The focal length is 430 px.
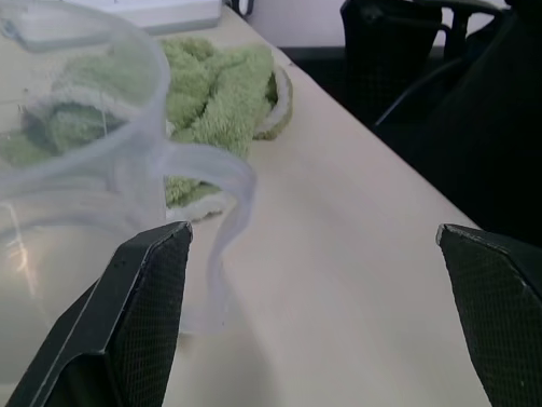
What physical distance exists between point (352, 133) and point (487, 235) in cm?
23.1

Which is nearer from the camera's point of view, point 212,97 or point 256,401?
point 256,401

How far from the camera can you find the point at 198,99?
234mm

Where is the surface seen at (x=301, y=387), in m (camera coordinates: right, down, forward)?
(0.011, 0.069, 0.158)

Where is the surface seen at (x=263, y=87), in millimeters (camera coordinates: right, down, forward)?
(-5, -73, 270)

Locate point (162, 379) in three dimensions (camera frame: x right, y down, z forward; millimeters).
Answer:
(-20, 32, 75)

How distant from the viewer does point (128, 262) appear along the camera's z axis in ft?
0.232

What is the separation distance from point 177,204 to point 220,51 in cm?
11.7

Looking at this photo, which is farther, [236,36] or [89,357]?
[236,36]

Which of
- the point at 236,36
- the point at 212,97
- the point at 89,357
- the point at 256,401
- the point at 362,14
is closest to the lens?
the point at 89,357

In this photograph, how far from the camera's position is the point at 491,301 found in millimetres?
78

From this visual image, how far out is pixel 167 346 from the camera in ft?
0.254

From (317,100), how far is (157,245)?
0.278 m

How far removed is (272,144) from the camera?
275mm

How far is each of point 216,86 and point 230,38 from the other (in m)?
0.173

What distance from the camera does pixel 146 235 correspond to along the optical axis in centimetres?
8.5

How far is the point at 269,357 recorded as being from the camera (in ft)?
0.539

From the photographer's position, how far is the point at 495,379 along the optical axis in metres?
0.077

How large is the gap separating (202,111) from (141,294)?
0.583 feet

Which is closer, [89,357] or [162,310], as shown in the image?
[89,357]

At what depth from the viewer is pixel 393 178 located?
278 millimetres

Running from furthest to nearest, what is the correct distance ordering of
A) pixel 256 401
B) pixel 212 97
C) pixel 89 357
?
pixel 212 97 > pixel 256 401 > pixel 89 357
